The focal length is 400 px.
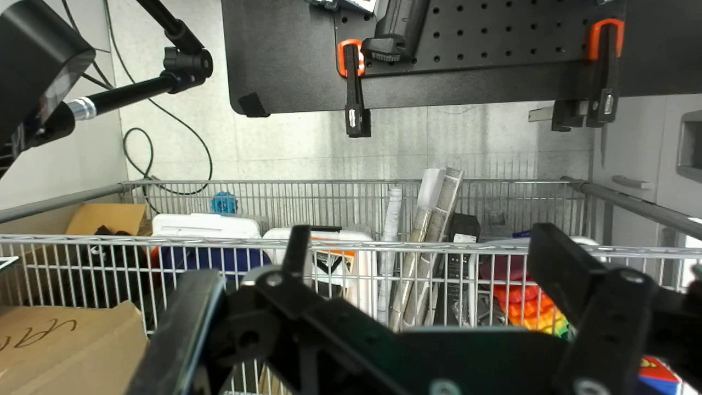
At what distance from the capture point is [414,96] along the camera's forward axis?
1.884 feet

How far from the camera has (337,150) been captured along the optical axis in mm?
1317

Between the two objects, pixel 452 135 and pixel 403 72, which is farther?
pixel 452 135

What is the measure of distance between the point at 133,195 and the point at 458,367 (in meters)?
1.598

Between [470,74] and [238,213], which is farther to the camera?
[238,213]

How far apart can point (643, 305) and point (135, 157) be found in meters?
1.610

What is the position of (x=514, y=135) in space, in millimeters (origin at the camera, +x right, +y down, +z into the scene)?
(485, -192, 1214)

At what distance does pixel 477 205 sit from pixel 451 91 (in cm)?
74.4

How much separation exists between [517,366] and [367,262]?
0.909 m

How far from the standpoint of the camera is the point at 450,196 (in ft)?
3.547

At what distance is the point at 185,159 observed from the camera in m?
1.418

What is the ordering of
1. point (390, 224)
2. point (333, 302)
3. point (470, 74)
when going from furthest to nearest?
point (390, 224), point (470, 74), point (333, 302)

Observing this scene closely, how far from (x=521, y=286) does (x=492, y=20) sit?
23.00 inches

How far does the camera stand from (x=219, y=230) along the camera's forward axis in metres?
1.126

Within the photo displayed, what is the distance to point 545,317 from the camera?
907mm

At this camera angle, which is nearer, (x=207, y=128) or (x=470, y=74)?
(x=470, y=74)

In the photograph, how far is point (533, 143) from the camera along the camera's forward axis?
120.7 centimetres

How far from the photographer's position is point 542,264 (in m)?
0.153

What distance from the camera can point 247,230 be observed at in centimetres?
111.6

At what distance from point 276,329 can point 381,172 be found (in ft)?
3.948

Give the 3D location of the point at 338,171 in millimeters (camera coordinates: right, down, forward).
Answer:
(-50, -92, 1330)

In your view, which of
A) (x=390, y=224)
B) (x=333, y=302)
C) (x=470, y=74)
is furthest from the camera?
(x=390, y=224)

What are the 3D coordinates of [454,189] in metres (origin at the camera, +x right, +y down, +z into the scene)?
(0.268, -0.026, 1.065)
